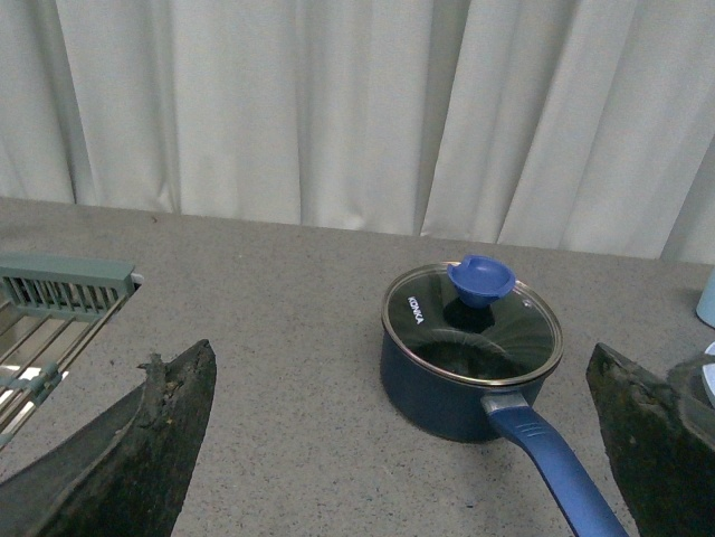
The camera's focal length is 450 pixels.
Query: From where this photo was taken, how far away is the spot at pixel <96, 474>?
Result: around 6.2 centimetres
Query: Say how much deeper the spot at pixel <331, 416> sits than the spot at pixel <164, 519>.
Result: around 34.2 centimetres
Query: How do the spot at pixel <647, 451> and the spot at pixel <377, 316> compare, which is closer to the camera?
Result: the spot at pixel <647, 451>
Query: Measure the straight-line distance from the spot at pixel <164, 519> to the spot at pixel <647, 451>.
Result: around 8.8 centimetres
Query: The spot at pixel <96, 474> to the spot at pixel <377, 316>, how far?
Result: around 49.7 centimetres
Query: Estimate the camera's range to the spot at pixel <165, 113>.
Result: around 66.7 centimetres
